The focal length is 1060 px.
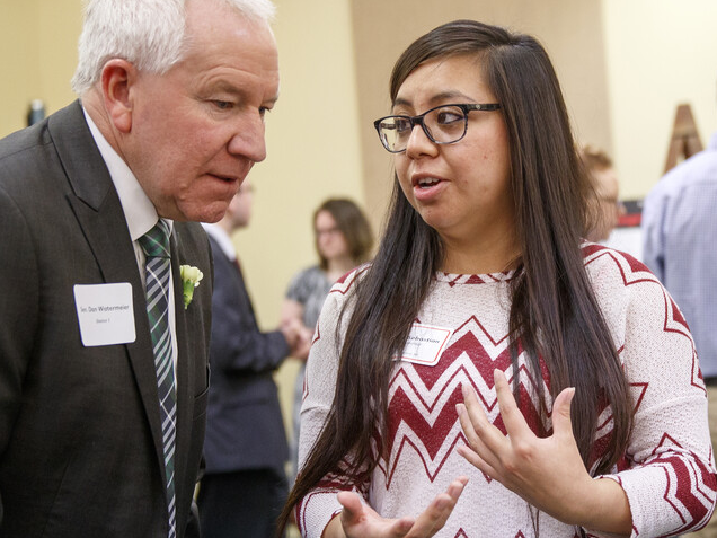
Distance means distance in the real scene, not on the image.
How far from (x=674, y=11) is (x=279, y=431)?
3.49m

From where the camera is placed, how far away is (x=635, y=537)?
48.3 inches

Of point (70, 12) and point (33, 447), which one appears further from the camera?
point (70, 12)

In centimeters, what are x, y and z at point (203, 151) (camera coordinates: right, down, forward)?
(-20, -15, 144)

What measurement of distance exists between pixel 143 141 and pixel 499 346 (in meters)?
0.54

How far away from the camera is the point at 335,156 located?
6.38 meters

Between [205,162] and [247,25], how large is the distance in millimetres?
190

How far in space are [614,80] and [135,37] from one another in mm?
4791

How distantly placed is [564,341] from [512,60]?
0.40 metres

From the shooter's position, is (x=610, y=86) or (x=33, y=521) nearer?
(x=33, y=521)

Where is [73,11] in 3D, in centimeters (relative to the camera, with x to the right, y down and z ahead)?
(-173, -157, 673)

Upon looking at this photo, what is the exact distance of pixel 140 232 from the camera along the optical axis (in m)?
1.48

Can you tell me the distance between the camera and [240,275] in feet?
11.9

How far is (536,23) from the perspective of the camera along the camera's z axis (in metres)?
5.96

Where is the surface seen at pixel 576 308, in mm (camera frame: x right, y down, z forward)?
(287, 52, 1379)

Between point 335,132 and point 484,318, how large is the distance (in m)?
5.05

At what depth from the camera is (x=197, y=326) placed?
166cm

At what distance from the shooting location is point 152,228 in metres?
1.52

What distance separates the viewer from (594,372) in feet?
4.35

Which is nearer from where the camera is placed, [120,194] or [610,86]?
[120,194]

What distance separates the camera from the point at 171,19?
1387 mm
